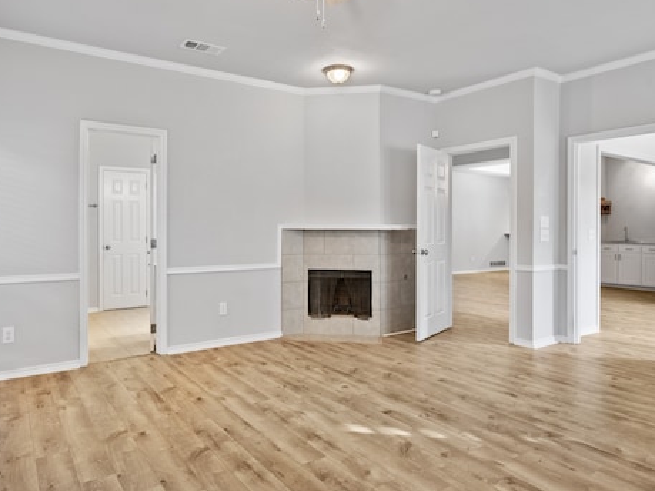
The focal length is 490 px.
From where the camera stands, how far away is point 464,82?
5.34 m

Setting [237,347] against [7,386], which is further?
[237,347]

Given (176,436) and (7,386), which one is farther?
(7,386)

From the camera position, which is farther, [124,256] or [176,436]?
[124,256]

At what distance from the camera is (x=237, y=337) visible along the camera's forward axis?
506 centimetres

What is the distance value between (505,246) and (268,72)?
33.0ft

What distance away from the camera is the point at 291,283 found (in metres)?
5.41

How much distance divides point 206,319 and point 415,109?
11.2 feet

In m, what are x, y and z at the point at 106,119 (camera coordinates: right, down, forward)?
(-1.98, -1.13, 4.22)

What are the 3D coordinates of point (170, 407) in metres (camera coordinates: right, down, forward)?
(-1.07, 1.10, 3.25)

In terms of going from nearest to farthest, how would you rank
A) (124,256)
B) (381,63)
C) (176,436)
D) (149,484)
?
1. (149,484)
2. (176,436)
3. (381,63)
4. (124,256)

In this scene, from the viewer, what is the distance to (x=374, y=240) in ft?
17.6

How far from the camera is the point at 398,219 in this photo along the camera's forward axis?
18.4 feet

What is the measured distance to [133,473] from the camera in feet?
7.77

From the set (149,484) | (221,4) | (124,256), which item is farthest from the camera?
(124,256)

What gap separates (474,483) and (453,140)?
4234mm

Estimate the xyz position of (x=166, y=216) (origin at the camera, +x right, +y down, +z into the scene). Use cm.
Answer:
(-155, -28, 455)

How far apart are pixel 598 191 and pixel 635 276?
192 inches

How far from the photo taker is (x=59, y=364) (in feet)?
13.1

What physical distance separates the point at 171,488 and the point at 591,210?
17.2 feet

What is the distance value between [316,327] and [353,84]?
2711 millimetres

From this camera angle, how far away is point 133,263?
288 inches

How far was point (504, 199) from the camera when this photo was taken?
13.2 meters
